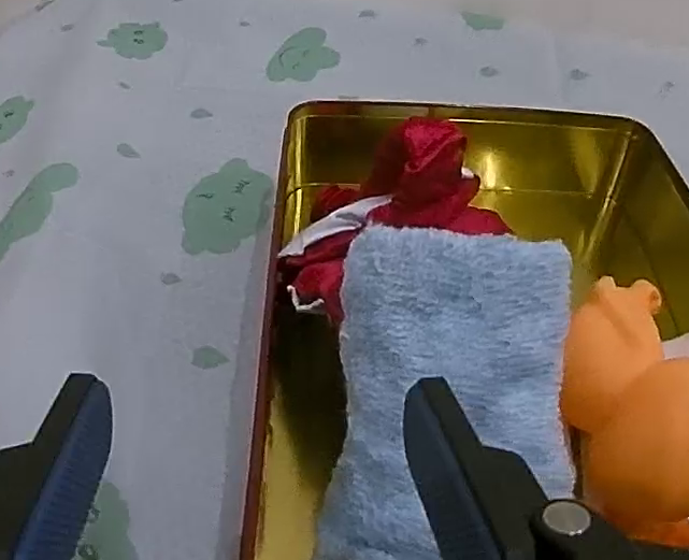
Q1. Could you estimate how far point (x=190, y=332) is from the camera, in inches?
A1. 10in.

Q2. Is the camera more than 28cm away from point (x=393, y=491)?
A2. No.

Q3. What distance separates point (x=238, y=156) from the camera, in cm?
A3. 35cm.

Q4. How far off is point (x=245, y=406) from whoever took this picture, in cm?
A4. 24cm.

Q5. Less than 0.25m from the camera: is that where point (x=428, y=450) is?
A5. Yes.

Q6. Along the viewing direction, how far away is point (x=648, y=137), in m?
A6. 0.29m.

